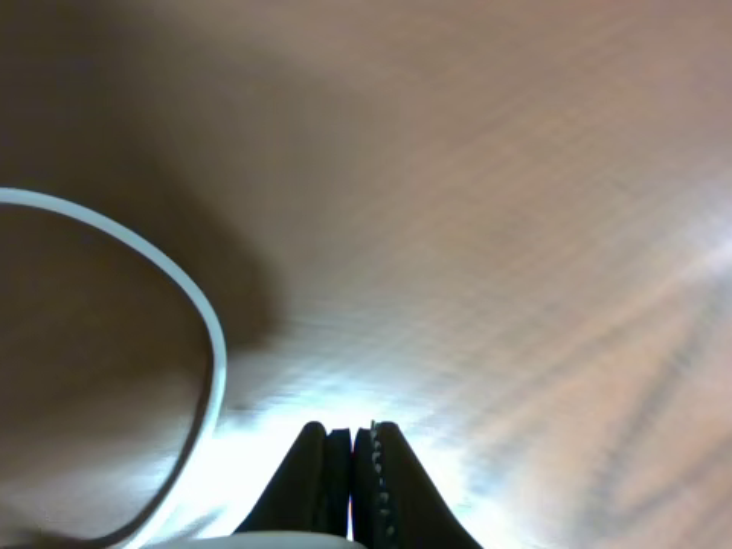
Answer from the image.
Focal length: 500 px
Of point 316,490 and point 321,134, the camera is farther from point 321,134.
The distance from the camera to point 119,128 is 11 centimeters.
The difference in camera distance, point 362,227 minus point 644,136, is -3 centimeters.
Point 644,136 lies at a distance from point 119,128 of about 16 centimeters.
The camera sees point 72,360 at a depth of 11 centimeters.
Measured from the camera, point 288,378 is 13 centimeters away.
